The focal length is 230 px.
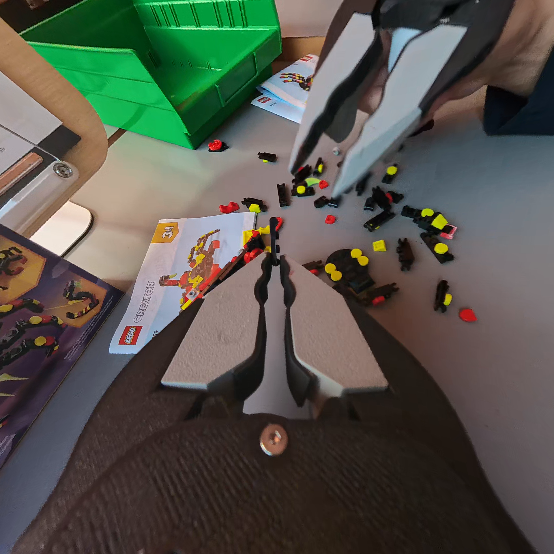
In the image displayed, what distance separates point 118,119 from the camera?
1.088 feet

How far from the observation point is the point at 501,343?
0.470 feet

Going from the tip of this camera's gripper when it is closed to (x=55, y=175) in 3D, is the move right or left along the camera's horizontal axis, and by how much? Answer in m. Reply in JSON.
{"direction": "left", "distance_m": 0.174}

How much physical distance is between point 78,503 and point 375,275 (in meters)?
0.181

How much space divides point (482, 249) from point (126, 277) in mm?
298

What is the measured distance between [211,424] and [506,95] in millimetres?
353

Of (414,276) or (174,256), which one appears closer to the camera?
(414,276)

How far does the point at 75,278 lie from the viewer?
6.60 inches

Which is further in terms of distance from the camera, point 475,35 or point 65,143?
point 65,143

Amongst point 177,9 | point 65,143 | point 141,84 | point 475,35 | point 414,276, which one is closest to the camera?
point 475,35

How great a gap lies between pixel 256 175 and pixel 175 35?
35.4 cm

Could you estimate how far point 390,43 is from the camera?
6.35 inches

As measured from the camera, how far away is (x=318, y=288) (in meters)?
0.101

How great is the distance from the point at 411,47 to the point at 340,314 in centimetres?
16.0

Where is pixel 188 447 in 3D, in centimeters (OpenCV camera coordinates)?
(-1.8, 3.6, 4.8)

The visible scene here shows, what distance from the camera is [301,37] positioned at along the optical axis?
1.116 feet

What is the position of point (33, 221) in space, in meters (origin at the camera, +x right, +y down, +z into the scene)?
(-0.188, -0.043, 0.179)

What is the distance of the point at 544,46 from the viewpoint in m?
0.165

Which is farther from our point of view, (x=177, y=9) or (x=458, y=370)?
(x=177, y=9)

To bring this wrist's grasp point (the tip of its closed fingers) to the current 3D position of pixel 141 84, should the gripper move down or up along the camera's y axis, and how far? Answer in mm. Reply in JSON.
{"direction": "up", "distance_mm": 179}

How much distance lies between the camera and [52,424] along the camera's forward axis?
165mm

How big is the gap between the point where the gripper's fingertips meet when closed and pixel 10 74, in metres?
0.251

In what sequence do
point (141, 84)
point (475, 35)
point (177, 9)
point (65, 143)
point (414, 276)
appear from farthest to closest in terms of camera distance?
1. point (177, 9)
2. point (141, 84)
3. point (65, 143)
4. point (414, 276)
5. point (475, 35)

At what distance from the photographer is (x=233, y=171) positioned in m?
0.264

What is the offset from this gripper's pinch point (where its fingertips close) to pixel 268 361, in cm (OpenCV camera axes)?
(-0.6, 7.3, 0.9)

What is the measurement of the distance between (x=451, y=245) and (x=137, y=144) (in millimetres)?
396

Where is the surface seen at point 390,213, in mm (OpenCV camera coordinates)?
(96, -54, 197)
